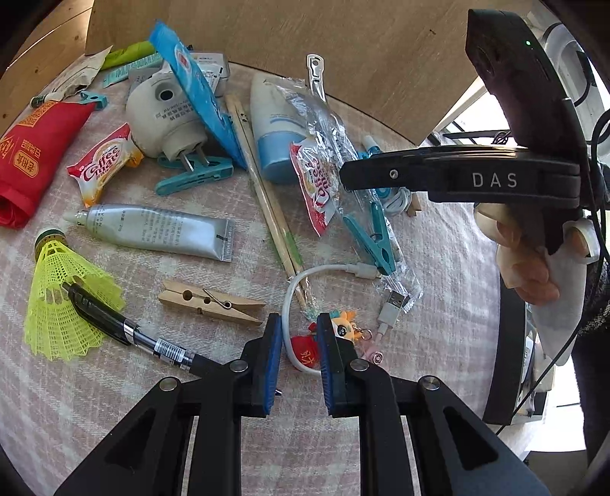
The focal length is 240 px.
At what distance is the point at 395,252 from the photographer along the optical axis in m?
0.181

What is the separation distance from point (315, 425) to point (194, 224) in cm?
14.4

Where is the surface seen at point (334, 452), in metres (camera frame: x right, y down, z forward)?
(0.023, 0.131, 0.118)

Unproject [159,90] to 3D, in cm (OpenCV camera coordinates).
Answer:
(-8.5, -10.1, 9.4)

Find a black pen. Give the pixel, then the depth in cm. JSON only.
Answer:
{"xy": [126, 328], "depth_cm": 9.1}

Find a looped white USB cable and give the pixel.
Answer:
[325,268]

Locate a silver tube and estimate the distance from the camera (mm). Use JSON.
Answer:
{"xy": [153, 233], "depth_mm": 115}

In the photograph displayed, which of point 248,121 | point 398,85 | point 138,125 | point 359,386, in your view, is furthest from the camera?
point 398,85

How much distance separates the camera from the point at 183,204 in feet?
0.441

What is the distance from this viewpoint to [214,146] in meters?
0.140

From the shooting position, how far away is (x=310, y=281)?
0.150 meters

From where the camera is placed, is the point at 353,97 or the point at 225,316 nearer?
the point at 225,316

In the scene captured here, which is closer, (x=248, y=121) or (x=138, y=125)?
(x=138, y=125)

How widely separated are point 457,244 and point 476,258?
51 millimetres

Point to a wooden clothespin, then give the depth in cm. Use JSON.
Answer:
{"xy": [210, 301], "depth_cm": 11.6}

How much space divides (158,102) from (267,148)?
0.079m

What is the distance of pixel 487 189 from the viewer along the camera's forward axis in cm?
6.7

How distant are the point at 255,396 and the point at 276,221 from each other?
0.110m

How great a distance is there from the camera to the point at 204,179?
5.48 inches

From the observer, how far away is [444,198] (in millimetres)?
82

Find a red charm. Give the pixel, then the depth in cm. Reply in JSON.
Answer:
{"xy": [307, 349], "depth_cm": 12.3}

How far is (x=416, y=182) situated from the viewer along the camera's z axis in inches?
4.08

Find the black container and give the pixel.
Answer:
[503,363]
